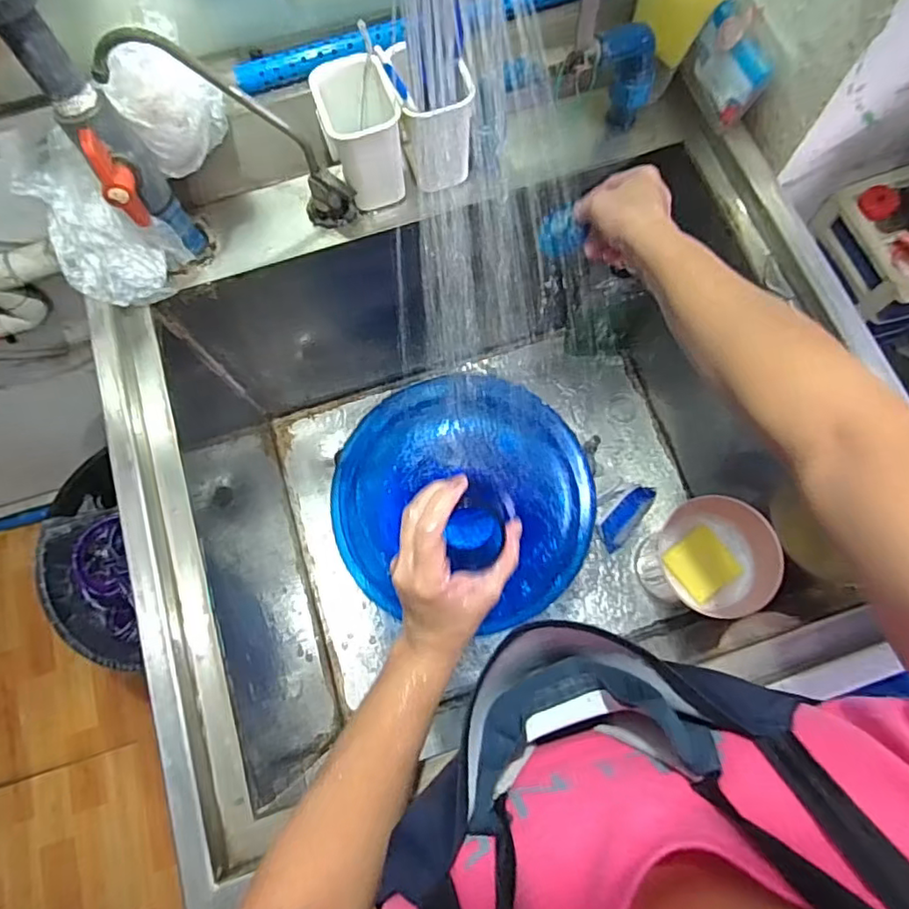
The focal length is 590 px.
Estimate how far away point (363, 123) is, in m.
0.55
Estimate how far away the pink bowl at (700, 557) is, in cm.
75.4
